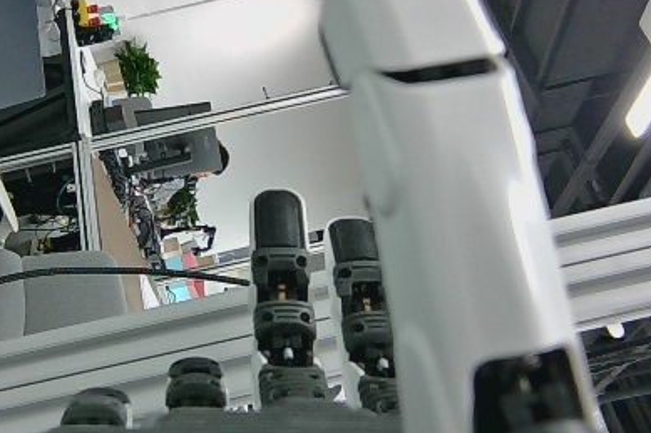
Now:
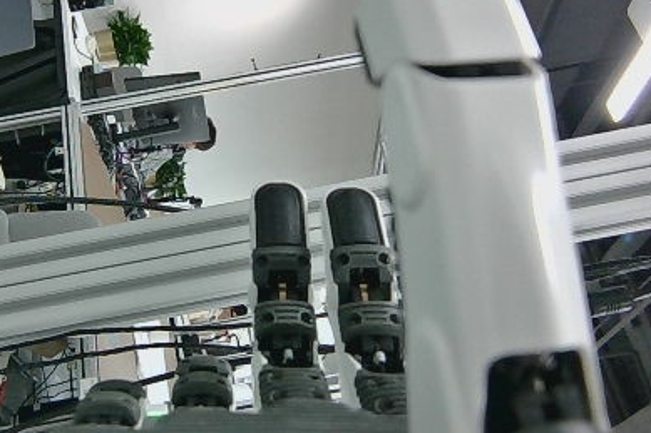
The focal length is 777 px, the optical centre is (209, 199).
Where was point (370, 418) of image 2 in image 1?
on the gripper
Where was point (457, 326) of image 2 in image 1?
on the gripper
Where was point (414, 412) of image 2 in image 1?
on the gripper
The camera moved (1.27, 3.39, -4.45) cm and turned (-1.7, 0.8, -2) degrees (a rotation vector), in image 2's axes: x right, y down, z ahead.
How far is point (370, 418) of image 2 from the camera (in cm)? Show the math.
Same point in image 1: it moves with the camera, so can't triangulate
Estimated depth ≈ 9.8 cm
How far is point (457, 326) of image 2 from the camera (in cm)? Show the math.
Same point in image 1: it moves with the camera, so can't triangulate
Estimated depth ≈ 7.0 cm
